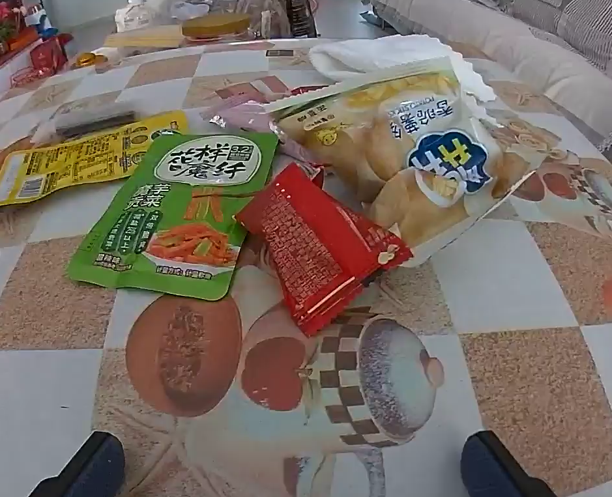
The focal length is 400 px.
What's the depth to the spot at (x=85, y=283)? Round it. 15 cm
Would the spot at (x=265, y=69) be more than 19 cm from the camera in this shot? yes
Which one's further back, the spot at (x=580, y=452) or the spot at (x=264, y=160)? the spot at (x=264, y=160)
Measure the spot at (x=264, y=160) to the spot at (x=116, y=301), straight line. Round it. 11 cm
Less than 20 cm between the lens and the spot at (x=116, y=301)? yes
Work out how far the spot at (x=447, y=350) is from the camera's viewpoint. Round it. 13 cm
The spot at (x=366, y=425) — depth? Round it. 11 cm
